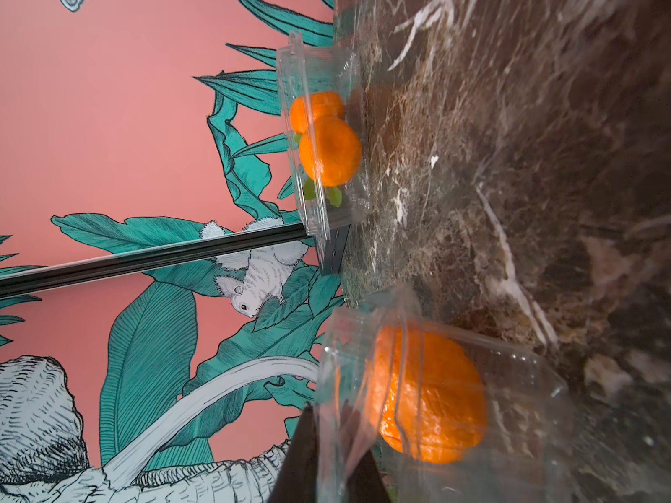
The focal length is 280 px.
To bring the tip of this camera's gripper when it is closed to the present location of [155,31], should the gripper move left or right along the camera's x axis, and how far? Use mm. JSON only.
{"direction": "left", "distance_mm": 208}

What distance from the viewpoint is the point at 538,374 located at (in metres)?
0.121

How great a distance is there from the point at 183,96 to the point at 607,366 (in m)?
0.491

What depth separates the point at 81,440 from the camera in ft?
1.701

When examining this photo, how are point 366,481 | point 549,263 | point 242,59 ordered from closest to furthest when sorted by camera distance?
1. point 366,481
2. point 549,263
3. point 242,59

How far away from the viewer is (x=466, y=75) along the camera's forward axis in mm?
136

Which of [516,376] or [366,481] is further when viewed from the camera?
[516,376]

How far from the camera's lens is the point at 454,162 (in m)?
0.155

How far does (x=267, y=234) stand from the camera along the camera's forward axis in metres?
0.706

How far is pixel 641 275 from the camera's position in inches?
3.17

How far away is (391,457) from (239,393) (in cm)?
51.0

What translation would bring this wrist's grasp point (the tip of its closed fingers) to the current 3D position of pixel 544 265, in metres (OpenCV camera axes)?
(0.082, -0.048, 0.016)

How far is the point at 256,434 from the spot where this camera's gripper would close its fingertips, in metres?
0.545

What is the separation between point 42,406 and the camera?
1.773 ft

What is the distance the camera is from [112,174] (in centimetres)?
47.7

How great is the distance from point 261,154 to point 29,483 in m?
0.706

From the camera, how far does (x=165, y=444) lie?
522mm

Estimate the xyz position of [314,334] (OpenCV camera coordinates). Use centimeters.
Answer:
(-4.7, 17.5, 62.7)

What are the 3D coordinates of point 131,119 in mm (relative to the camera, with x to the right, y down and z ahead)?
(-300, -180, 407)

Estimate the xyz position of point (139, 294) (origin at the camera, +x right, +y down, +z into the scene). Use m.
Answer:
(-0.467, 0.095, 0.653)

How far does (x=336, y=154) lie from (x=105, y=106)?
1.157 ft

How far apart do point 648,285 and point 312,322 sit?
1.951 feet

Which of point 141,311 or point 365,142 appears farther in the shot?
point 141,311

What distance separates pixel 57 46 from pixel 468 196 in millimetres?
468

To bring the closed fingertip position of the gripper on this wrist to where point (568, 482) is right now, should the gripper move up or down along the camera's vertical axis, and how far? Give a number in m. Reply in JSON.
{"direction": "down", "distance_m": 0.033}

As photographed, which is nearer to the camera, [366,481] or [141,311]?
[366,481]

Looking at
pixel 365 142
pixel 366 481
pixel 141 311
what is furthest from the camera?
pixel 141 311
